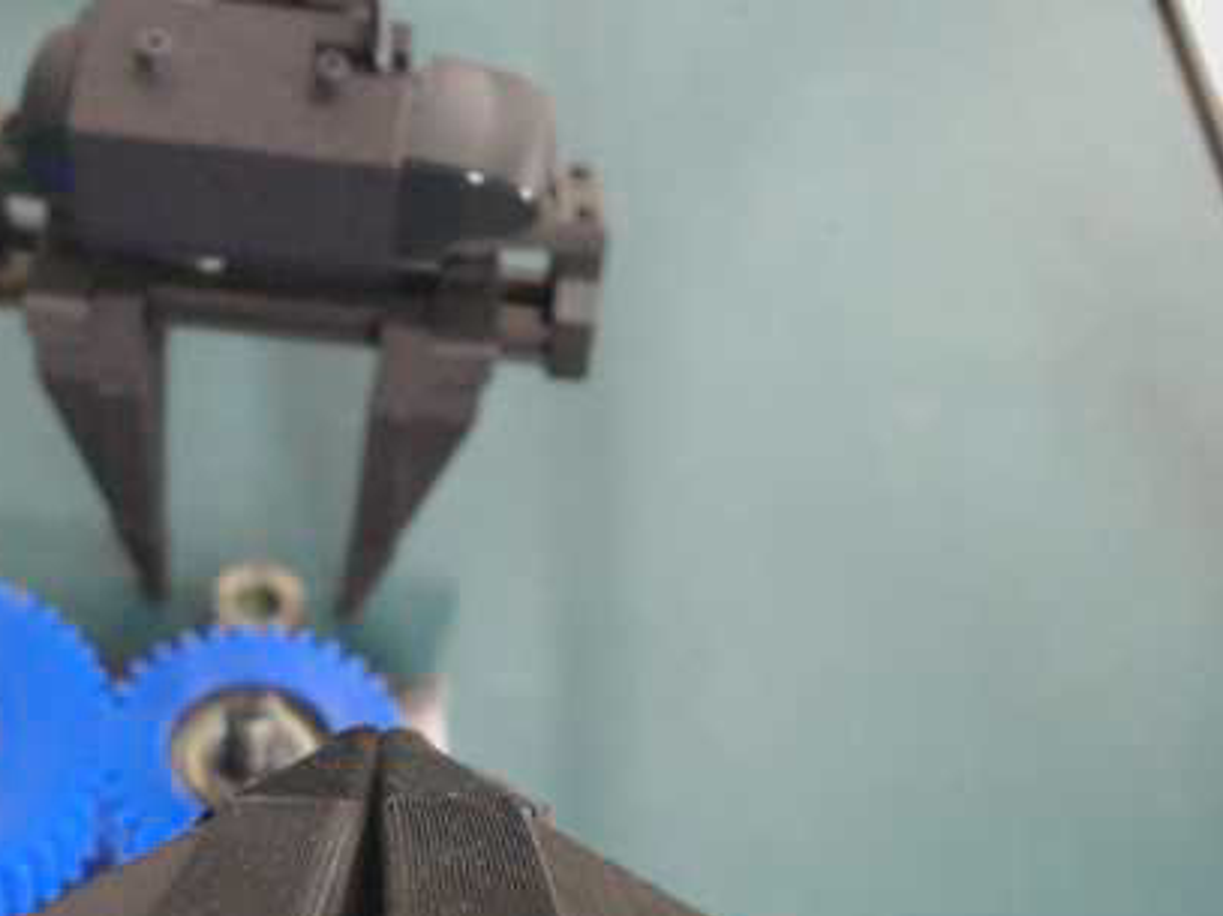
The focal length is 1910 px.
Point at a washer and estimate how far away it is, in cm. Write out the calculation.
Location: (259, 593)
Edges: (214, 594), (304, 594)
Span in the image = 304 − 214 = 90 px
True span ≈ 2.3 cm
Distance = focal length × true span / span in the image = 1910 × 2.3 / 90 = 48.8 cm
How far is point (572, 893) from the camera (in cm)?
11.4
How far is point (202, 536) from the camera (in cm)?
49.8
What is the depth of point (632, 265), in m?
0.576
